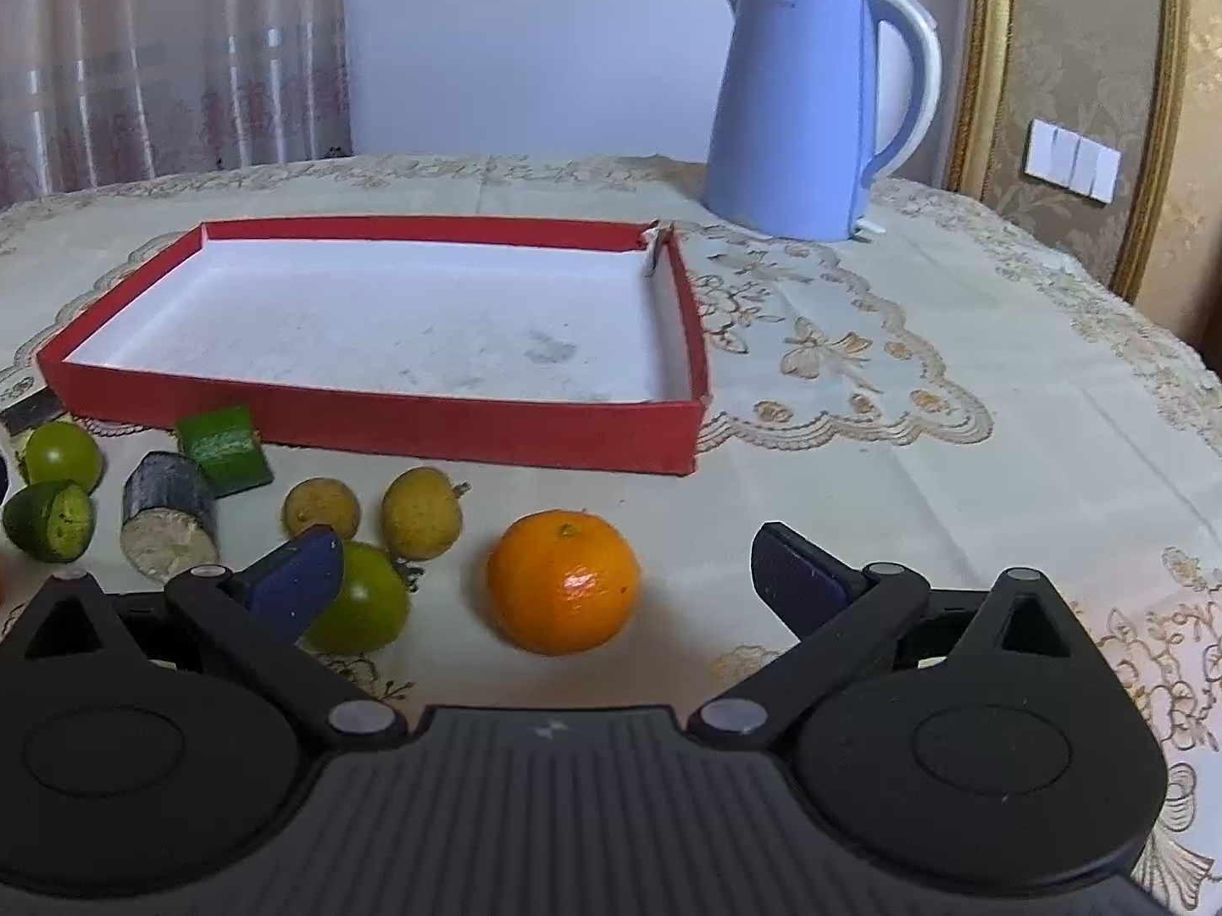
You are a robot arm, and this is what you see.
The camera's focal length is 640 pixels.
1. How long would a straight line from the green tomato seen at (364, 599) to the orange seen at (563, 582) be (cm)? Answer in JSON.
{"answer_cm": 5.2}
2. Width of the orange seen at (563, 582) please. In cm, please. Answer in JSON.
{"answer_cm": 4.2}
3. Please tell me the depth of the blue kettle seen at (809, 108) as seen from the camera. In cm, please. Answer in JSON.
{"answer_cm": 43.9}
